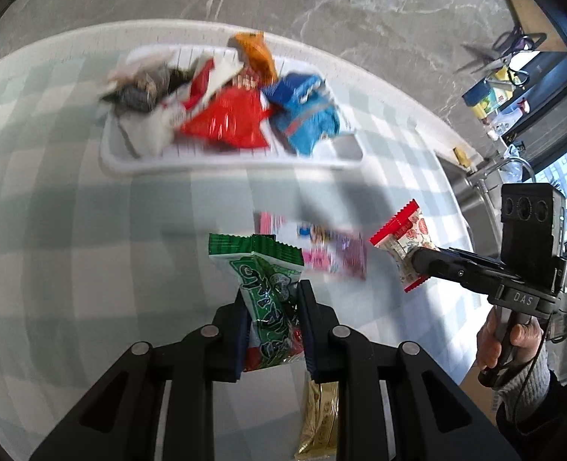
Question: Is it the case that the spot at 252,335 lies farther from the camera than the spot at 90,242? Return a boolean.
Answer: False

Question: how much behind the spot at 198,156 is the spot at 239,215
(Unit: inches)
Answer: How much farther the spot at 239,215 is than the spot at 198,156 from the camera: 1.3 inches.

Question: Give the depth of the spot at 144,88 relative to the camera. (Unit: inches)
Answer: The distance between the lens and the spot at 144,88 is 6.0 inches.

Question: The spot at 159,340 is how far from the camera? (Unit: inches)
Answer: The spot at 159,340 has a depth from the camera of 6.2 inches.

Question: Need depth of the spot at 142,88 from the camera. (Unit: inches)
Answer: The distance between the camera and the spot at 142,88 comes out to 6.0 inches.

